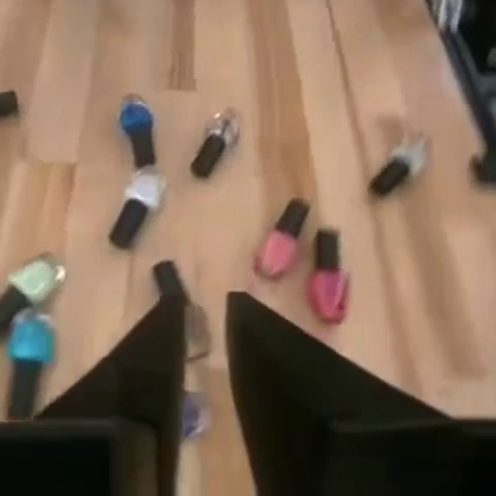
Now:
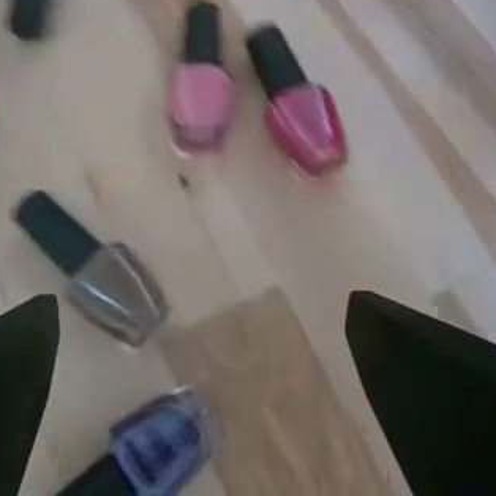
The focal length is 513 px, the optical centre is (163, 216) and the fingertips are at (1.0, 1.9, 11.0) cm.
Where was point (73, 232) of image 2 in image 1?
[179, 291]
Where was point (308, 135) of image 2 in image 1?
[326, 299]
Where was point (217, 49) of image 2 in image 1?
[299, 231]
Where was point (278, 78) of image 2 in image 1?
[325, 261]
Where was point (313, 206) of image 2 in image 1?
[314, 337]
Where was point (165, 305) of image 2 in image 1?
[209, 349]
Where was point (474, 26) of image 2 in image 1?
[463, 284]
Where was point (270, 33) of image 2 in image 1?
[331, 236]
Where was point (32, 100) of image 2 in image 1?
[186, 211]
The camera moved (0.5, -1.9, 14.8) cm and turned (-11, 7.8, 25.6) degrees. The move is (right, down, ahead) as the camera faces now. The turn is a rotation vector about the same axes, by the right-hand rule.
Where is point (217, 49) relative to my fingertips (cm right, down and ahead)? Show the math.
In image 1: (299, 231)
Lens distortion: small
Corrected for the turn = (299, 231) rotated by (11, -7.8, -25.6) degrees = (202, 91)
Parallax in y = 91 − 49 = 42 px
Pixels from centre = 91 − 216 = -125 px
Depth = (focal length × move down − pixels from centre × move ahead) ÷ parallax = (513 × (-1.9) − (-125) × 14.8) ÷ 42 = (-974.7 − (-1850)) ÷ 42 = 875.3 ÷ 42 = 20.8 cm
Right of the camera = (x − centre x) × depth ÷ focal length = (217 − 163) × 20.8 ÷ 513 = 2.2 cm
Down from the camera = (y − centre y) × depth ÷ focal length = (49 − 216) × 20.8 ÷ 513 = -6.8 cm
From the fingertips = (right, down, depth) − fingertips = (2.2, -6.8, 20.8) − (1.0, 1.9, 11.0) = (1.2, -8.7, 9.8) cm
If I closed now, would that point be between the fingertips? no
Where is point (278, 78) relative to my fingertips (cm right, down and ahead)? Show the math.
In image 1: (325, 261)
Lens distortion: small
Corrected for the turn = (325, 261) rotated by (11, -7.8, -25.6) degrees = (237, 107)
Parallax in x = 237 − 278 = -41 px
Pixels from centre = 237 − 163 = 74 px
Depth = (focal length × move right − pixels from centre × move ahead) ÷ parallax = (513 × 0.5 − 74 × 14.8) ÷ (-41) = (256.5 − 1095.2) ÷ (-41) = -838.7 ÷ (-41) = 20.5 cm
Right of the camera = (x − centre x) × depth ÷ focal length = (278 − 163) × 20.5 ÷ 513 = 4.6 cm
Down from the camera = (y − centre y) × depth ÷ focal length = (78 − 216) × 20.5 ÷ 513 = -5.5 cm
From the fingertips = (right, down, depth) − fingertips = (4.6, -5.5, 20.5) − (1.0, 1.9, 11.0) = (3.6, -7.4, 9.5) cm
If I closed now, would that point be between the fingertips? no
